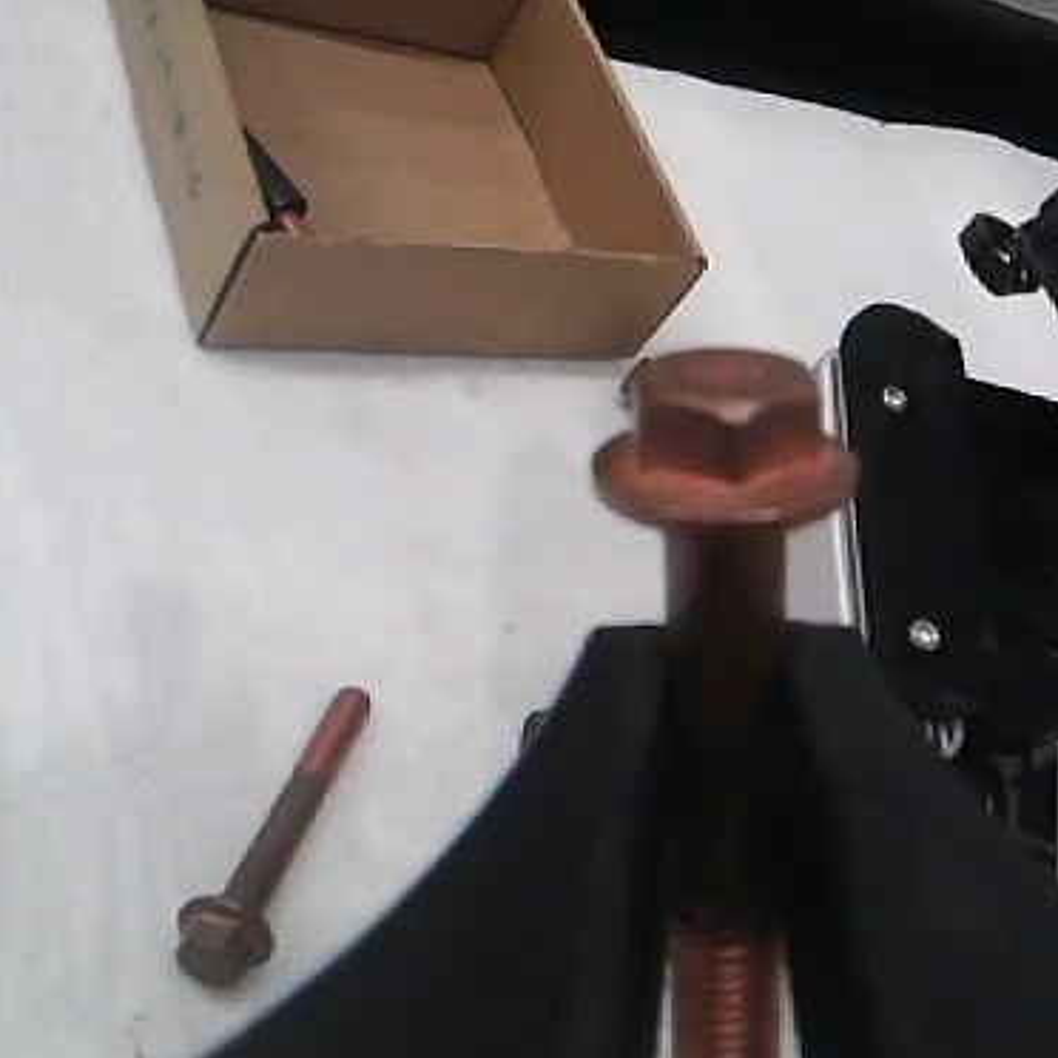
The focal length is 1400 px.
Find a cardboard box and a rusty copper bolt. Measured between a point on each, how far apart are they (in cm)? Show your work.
Cardboard box: pixel (428, 86), depth ≈ 51.3 cm
Rusty copper bolt: pixel (226, 934), depth ≈ 28.0 cm
Offset in the image plane ≈ 21.1 cm
Depth offset = 51.3 - 28.0 = 23.3 cm
Total distance = √(offset in the image plane² + depth offset²) = √(21.1² + 23.3²) = 31.4 cm
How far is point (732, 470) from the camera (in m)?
0.100
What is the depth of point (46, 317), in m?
0.369
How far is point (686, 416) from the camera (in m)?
0.099
